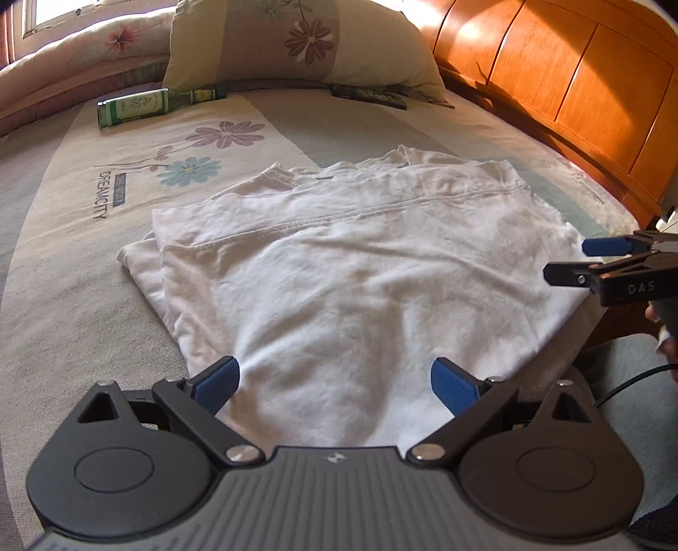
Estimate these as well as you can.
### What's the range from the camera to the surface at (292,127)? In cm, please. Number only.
41.3

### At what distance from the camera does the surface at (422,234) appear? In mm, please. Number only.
270

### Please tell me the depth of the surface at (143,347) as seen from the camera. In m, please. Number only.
0.165

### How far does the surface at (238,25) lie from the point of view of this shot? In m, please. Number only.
0.426

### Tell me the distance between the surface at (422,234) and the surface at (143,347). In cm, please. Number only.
23.6

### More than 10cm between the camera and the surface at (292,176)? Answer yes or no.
Yes.

